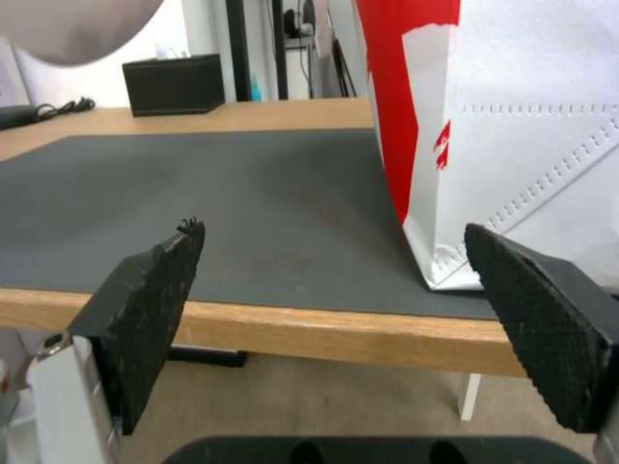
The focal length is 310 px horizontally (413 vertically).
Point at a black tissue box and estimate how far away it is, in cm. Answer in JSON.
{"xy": [177, 86], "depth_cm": 74.9}
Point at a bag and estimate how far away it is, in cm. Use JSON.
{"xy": [493, 92], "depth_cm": 20.2}
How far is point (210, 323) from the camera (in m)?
0.263
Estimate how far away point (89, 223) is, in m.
0.373
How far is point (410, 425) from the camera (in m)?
1.016
